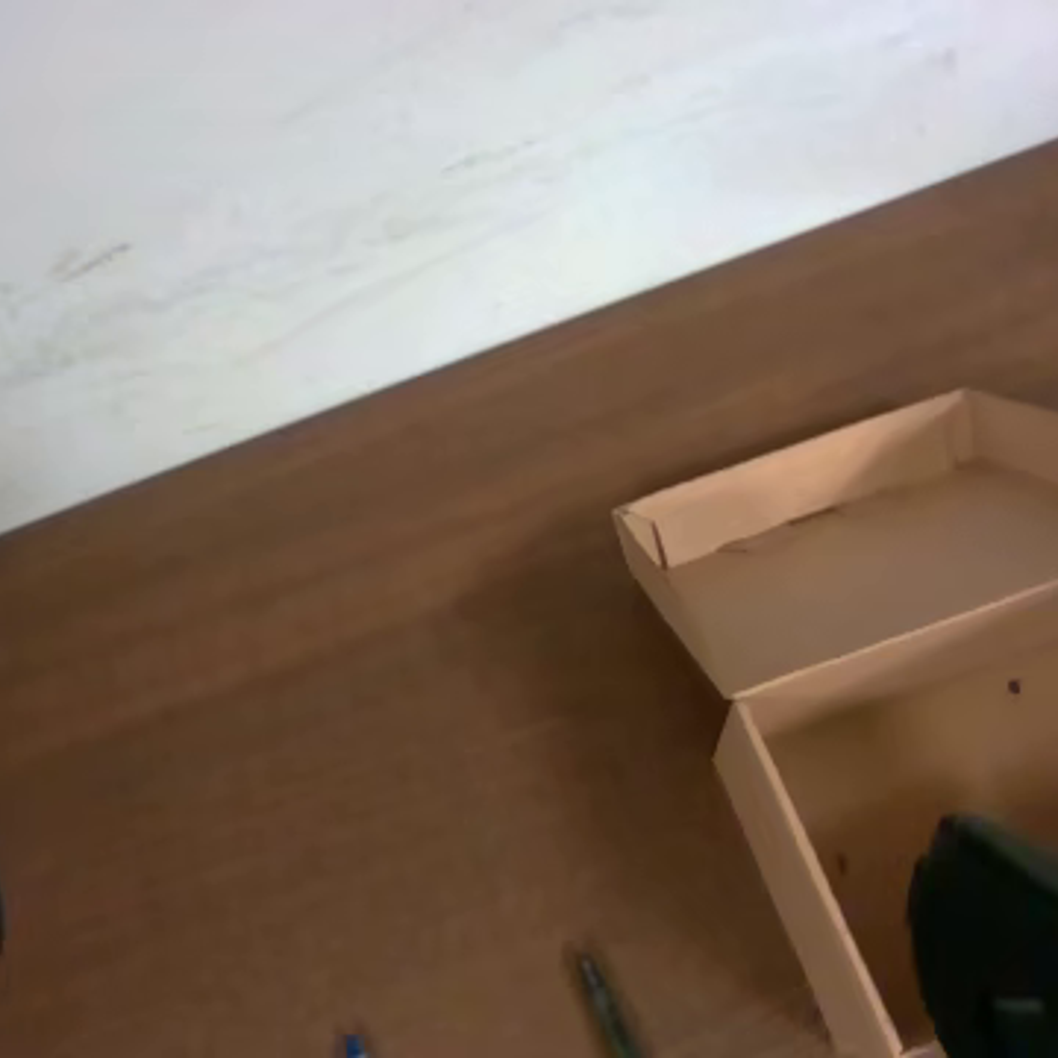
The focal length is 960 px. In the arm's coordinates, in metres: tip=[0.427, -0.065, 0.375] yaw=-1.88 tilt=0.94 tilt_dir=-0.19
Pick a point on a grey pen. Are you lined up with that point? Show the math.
Grey pen: pixel (603, 1003)
Going straight down, the gripper lands at: (603, 986)
Offset right in the image ≈ -0.001 m
Offset up in the image ≈ -0.008 m
Image right, in the arm's axes = (cos(yaw), sin(yaw)) = (cos(-1.88), sin(-1.88)) = (-0.304, -0.953)
Image up, in the arm's axes = (-sin(yaw), cos(yaw)) = (0.953, -0.304)
Move = offset right * image right + offset up * image up = -0.001 * (-0.304, -0.953) + (-0.008) * (0.953, -0.304) = (-0.007, 0.003) m
Target = tip + move = (0.427, -0.065) + (-0.007, 0.003) = (0.420, -0.062) m
Distance to move = sqrt((-0.007)^2 + 0.003^2) = 0.008 m
Lined up (within 0.02 m)? 0.008 < 0.02, so yes
